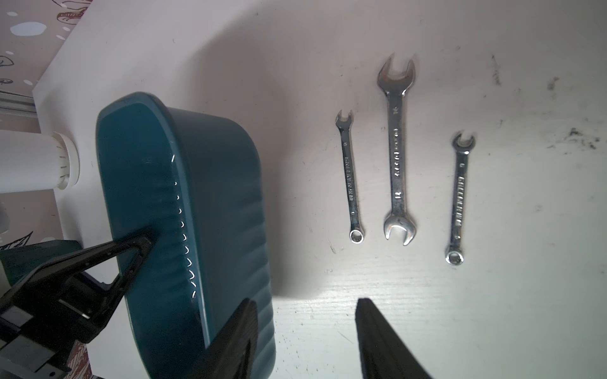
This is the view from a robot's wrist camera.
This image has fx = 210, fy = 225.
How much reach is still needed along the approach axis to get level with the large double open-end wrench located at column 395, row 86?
5.4 inches in the pointing direction.
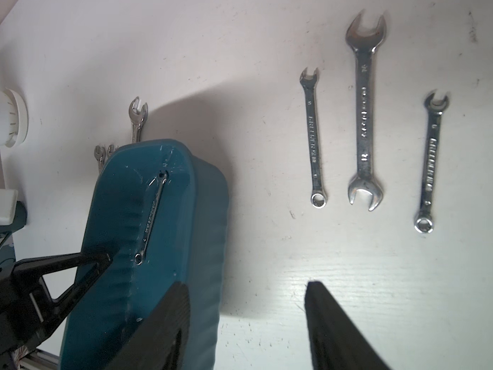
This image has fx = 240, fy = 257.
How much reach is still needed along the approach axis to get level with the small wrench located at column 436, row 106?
4.5 inches in the pointing direction.
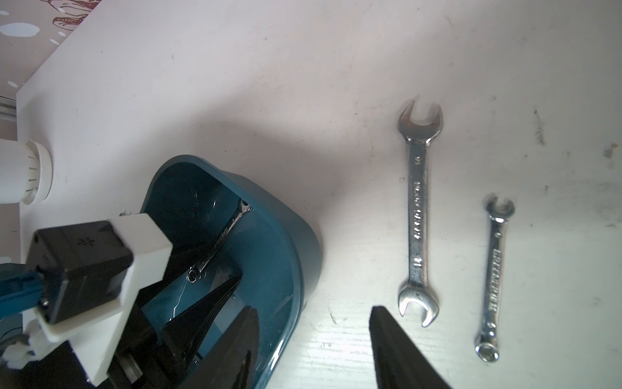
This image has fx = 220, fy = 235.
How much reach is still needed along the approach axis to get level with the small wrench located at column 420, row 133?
3.9 inches in the pointing direction.
